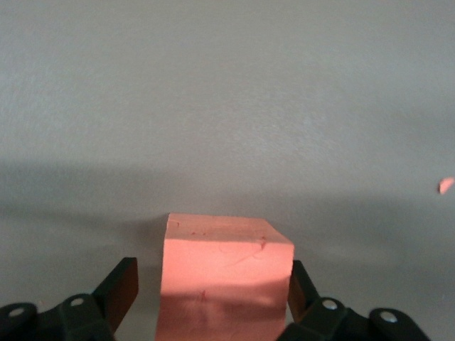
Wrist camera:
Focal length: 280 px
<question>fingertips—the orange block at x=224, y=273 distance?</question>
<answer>0.046m</answer>
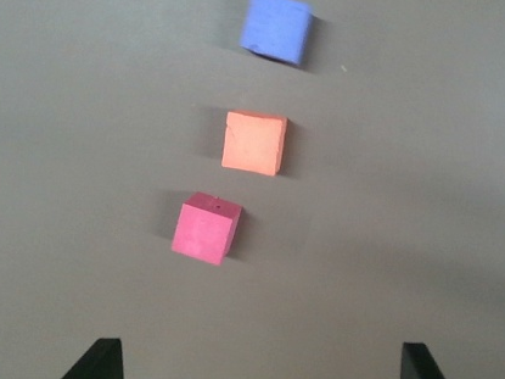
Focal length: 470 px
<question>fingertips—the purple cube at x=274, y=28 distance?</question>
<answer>0.397m</answer>
